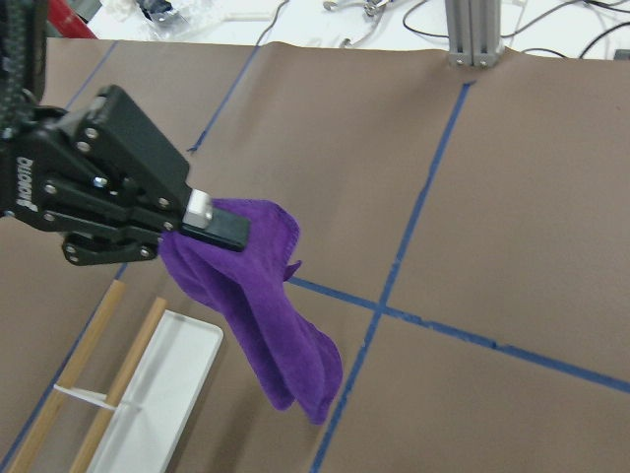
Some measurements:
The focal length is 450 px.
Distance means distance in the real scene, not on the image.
How long would a straight line from the spot at pixel (412, 315) to the spot at pixel (186, 397) be?
0.292 m
Taking 0.3 m as the threshold, is the spot at pixel (455, 151) beyond it from the camera?
yes
The spot at pixel (567, 306) is how far from the camera?
0.460 m
